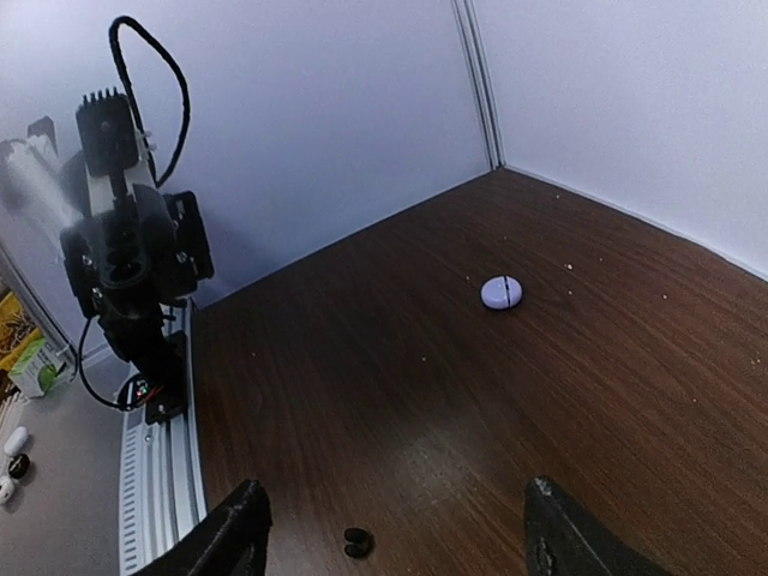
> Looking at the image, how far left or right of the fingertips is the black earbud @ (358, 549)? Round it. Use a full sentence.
The lateral move that lines the hand up with the black earbud @ (358, 549) is 0.03 m left.
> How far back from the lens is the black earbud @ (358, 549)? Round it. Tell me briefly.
The scene depth at the black earbud @ (358, 549) is 0.29 m.
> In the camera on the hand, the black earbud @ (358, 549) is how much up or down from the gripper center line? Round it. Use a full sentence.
From the hand camera's perspective, the black earbud @ (358, 549) is offset from the gripper centerline by 0.23 m down.
